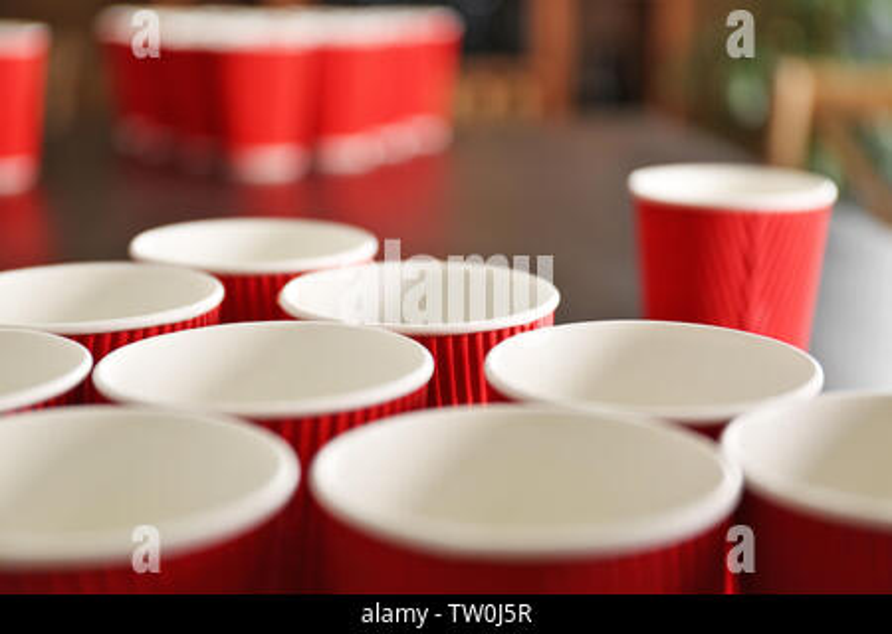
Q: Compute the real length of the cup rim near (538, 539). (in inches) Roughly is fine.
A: Roughly 3 inches.
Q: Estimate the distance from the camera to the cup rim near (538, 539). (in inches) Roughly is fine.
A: Roughly 13 inches.
